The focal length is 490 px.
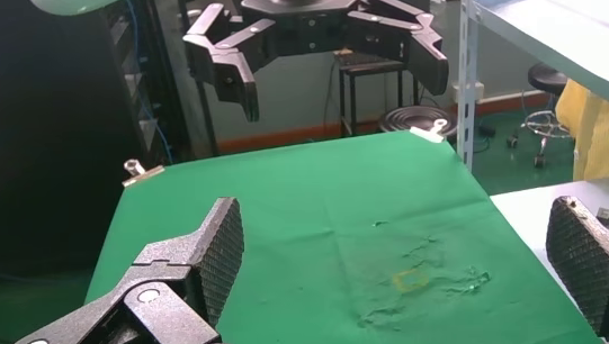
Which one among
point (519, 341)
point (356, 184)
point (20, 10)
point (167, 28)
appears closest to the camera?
point (519, 341)

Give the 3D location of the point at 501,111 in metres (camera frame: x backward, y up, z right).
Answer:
(-2.728, 0.351, 1.139)

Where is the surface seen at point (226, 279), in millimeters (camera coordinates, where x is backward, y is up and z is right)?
(-137, -29, -21)

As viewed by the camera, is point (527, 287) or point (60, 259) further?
point (60, 259)

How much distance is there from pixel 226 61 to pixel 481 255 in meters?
0.498

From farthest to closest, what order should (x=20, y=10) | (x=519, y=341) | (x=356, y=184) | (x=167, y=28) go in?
(x=167, y=28)
(x=20, y=10)
(x=356, y=184)
(x=519, y=341)

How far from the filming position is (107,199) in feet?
6.396

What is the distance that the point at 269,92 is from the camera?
2.534 m

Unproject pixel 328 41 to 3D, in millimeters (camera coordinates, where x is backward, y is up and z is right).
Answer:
(-324, 86, 16)

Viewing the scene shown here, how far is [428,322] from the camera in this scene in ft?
1.830

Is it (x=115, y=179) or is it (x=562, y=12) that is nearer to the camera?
(x=562, y=12)

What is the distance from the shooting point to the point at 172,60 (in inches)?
91.78

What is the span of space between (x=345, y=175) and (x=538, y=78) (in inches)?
66.80

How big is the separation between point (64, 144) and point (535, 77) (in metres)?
1.950

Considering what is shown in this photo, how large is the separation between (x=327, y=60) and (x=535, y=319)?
6.753 feet

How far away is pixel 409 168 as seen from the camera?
0.846 meters

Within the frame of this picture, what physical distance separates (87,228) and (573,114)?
1.763 m

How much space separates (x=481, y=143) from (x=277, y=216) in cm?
195.4

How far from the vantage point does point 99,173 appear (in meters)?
1.896

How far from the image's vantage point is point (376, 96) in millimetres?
2576

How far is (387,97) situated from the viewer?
8.469 feet

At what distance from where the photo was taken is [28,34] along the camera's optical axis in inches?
64.95

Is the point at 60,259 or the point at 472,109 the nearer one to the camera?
the point at 472,109
